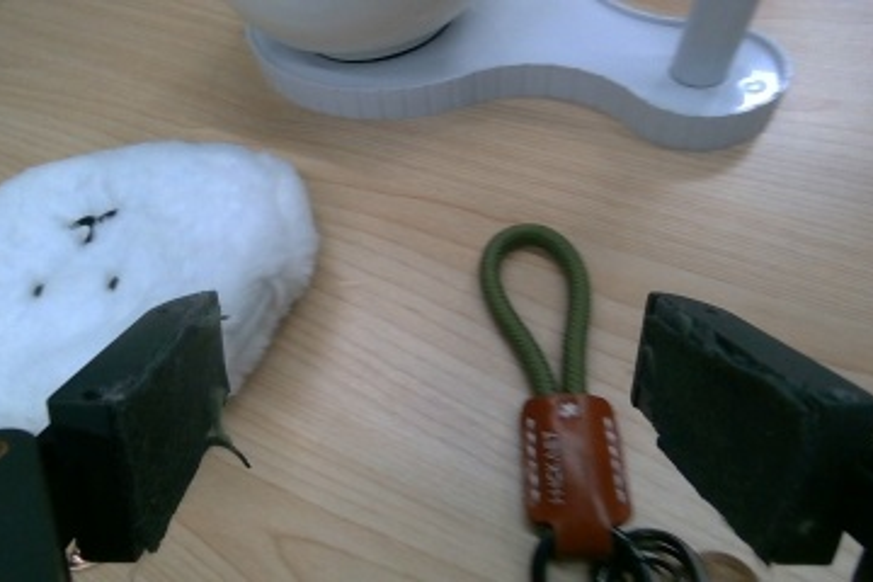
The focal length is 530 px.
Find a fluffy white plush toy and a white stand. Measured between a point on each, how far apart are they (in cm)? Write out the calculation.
Fluffy white plush toy: pixel (122, 229), depth ≈ 17.7 cm
White stand: pixel (689, 78), depth ≈ 19.0 cm
Difference across the image ≈ 20.8 cm
Depth difference = 19.0 − 17.7 = 1.3 cm
Straight-line distance = √(difference across the image² + depth difference²) = √(20.8² + 1.3²) = 20.8 cm
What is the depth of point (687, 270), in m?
0.168
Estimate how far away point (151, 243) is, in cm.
16.9
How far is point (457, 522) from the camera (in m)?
0.140
